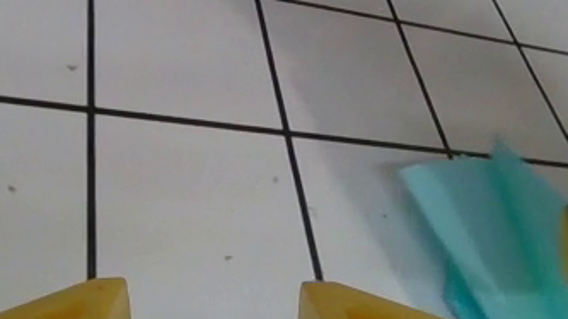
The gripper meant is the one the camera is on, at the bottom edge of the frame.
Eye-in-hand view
(1) Figure out whether the plane seen at (505, 244) lies left or right of the hand.
A) left
B) right
Solution: B
(2) Distance from the jaw tips to the plane seen at (505, 244) along the approach axis?
A) 39.6 cm
B) 19.2 cm
Solution: B
